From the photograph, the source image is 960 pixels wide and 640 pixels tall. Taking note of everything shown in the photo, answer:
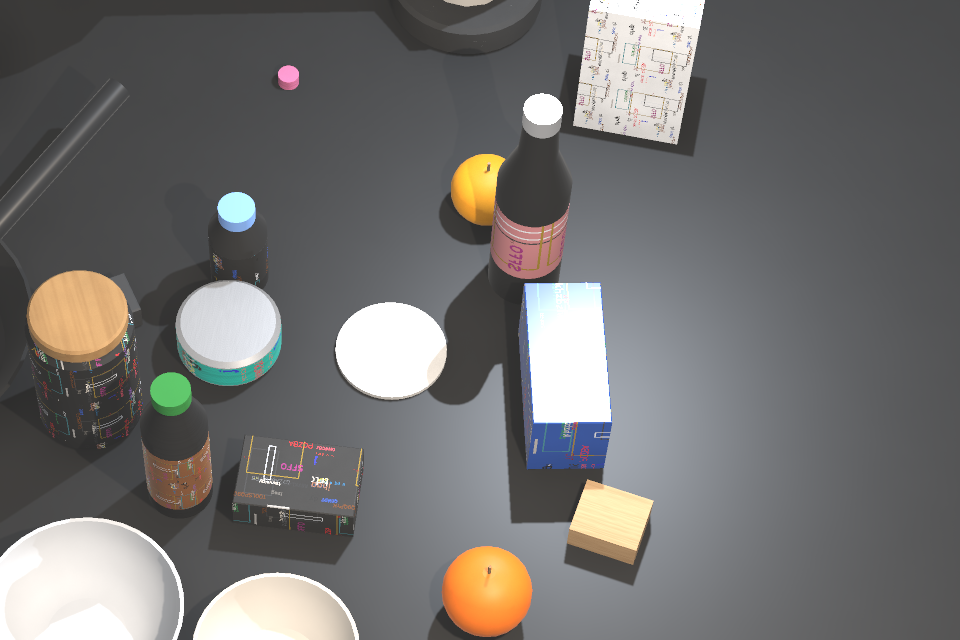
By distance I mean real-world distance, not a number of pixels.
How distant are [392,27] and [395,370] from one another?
0.358 meters

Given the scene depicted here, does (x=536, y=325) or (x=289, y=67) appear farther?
(x=289, y=67)

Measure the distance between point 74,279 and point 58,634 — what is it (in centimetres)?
27.0

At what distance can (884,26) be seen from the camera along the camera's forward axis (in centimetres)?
233.0

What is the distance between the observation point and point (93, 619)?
197.6cm

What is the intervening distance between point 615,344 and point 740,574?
0.228m

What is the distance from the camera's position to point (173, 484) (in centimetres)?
198.3

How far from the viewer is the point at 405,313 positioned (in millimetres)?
2137

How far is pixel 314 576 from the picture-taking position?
2010 millimetres

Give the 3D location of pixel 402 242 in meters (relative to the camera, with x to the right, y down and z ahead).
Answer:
(-0.065, -0.065, 2.180)

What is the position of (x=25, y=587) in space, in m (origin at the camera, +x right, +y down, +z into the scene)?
(-0.347, 0.204, 1.973)

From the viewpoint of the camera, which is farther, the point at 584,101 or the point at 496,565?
the point at 584,101

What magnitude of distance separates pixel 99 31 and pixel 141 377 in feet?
1.177

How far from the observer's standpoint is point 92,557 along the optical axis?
1.988 m

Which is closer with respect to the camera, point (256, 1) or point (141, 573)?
point (141, 573)

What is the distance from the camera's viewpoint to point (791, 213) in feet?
7.270

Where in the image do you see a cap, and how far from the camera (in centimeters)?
(288, 77), 225.2 centimeters

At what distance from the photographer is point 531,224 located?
2.052 m
